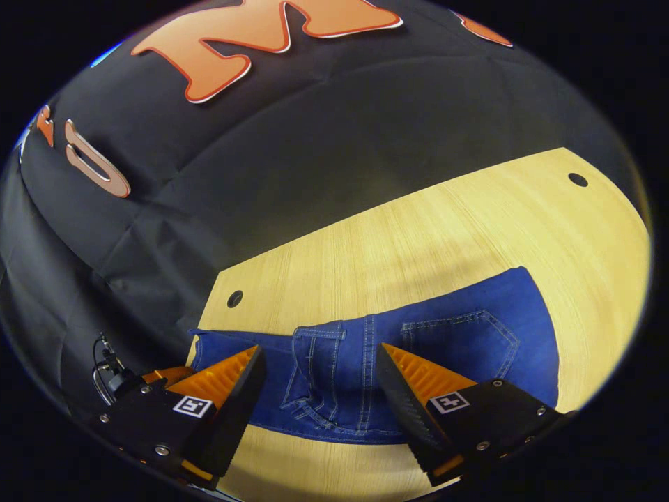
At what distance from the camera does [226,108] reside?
0.25 m

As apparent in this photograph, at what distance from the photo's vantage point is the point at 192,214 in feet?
1.40

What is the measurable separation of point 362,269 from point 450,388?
0.30 metres

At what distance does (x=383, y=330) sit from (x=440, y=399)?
0.14 metres

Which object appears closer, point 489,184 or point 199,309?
point 489,184

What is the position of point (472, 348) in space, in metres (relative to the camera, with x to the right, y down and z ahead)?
(0.134, 0.103, 0.163)

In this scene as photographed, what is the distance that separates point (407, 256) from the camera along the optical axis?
13.53 inches

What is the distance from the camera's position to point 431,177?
394 mm

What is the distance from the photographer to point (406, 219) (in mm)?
398

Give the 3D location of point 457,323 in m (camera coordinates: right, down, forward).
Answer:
(0.124, 0.079, 0.186)

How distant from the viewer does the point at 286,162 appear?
0.35 meters

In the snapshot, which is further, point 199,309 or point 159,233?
point 199,309

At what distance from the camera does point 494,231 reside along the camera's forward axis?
0.28 metres

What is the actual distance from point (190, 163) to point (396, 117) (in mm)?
375

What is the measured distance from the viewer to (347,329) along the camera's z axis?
221mm

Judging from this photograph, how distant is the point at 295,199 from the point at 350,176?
0.398ft

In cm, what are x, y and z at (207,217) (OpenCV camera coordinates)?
(-28.7, -8.8, 44.2)

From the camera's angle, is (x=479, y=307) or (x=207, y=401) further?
(x=479, y=307)

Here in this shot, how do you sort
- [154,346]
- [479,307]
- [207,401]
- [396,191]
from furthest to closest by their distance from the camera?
[154,346] → [396,191] → [479,307] → [207,401]

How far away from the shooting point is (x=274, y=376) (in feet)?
0.87

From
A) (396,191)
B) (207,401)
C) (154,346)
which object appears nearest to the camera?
(207,401)

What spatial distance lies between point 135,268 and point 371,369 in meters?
0.74

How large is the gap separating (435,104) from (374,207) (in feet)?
0.92
